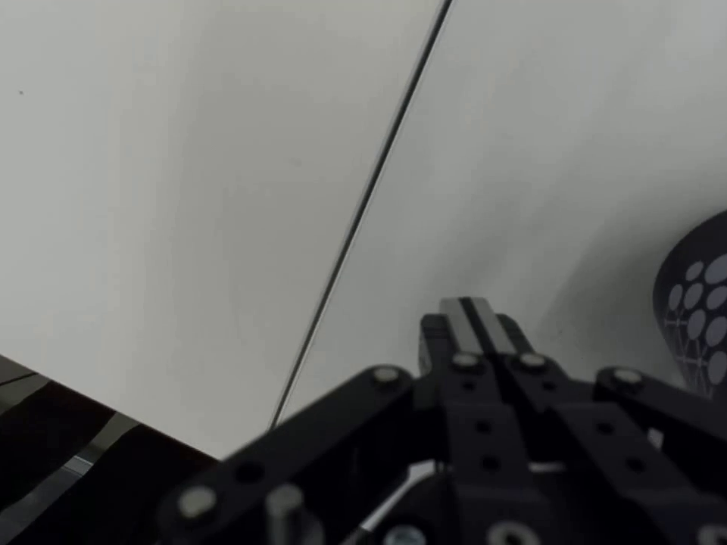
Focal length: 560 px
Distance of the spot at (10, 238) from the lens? roughly 308mm
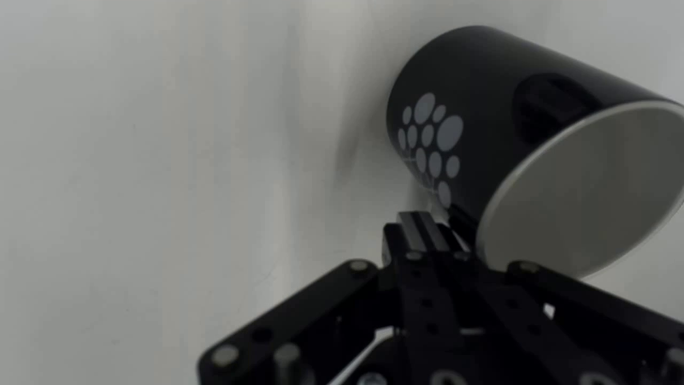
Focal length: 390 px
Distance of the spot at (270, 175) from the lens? roughly 216mm
